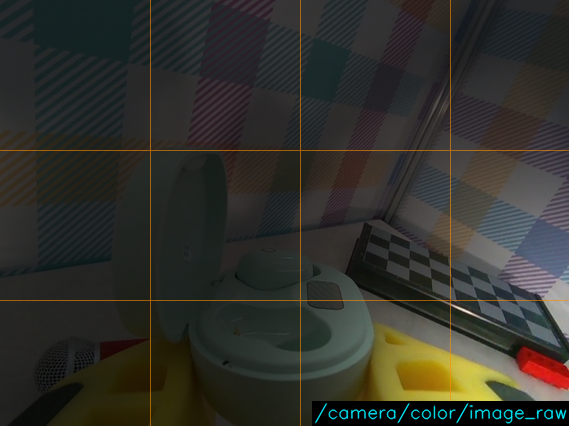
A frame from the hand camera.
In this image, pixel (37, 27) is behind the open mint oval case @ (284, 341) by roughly 25.4 cm.
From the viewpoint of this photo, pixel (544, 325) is 57.2 cm away.
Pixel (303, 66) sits 54.0 cm from the camera.
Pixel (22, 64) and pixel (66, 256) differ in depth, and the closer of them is pixel (22, 64).
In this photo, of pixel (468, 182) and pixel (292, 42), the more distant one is pixel (468, 182).
